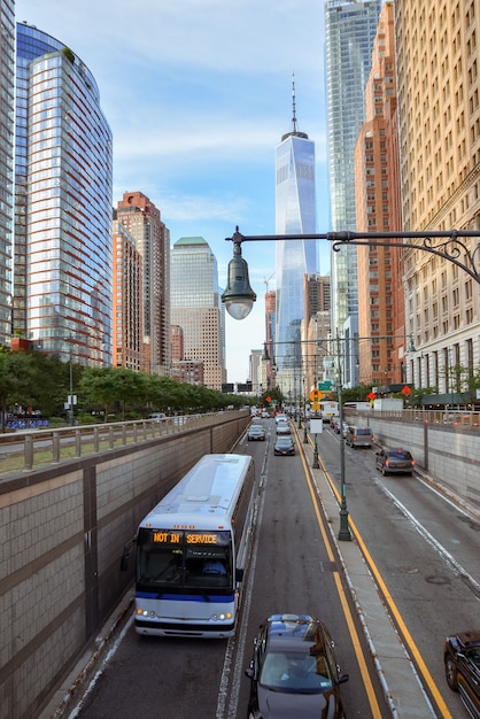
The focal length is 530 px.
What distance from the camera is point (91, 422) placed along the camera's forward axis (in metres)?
54.8

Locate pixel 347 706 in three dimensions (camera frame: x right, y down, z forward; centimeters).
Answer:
(198, 640, 984)

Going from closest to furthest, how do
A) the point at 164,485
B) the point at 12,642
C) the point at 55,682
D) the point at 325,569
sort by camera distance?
the point at 12,642, the point at 55,682, the point at 325,569, the point at 164,485

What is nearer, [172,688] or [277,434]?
[172,688]

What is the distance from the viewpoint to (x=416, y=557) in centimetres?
1947

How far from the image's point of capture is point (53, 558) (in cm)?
1087

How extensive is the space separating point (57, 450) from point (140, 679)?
201 inches

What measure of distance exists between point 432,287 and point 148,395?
142 feet

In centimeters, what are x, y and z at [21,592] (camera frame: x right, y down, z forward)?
(-385, 409, 940)

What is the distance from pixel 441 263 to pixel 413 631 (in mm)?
64987

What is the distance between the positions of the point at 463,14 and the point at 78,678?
74.3m

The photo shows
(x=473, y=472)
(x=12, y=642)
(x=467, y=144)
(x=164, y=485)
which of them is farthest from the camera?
(x=467, y=144)

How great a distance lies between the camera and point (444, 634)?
13.1 metres

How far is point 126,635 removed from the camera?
43.3 feet

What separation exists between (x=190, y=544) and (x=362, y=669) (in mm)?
4505

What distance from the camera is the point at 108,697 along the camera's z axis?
1042 cm

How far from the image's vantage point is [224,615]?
12.1 meters

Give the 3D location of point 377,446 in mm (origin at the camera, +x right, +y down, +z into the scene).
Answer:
(15103, 9542, 58781)

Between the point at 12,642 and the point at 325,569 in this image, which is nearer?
the point at 12,642

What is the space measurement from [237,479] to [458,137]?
203ft

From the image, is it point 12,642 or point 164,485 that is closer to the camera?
point 12,642

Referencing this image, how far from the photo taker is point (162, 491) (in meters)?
22.6

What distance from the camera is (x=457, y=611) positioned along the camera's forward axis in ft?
47.8
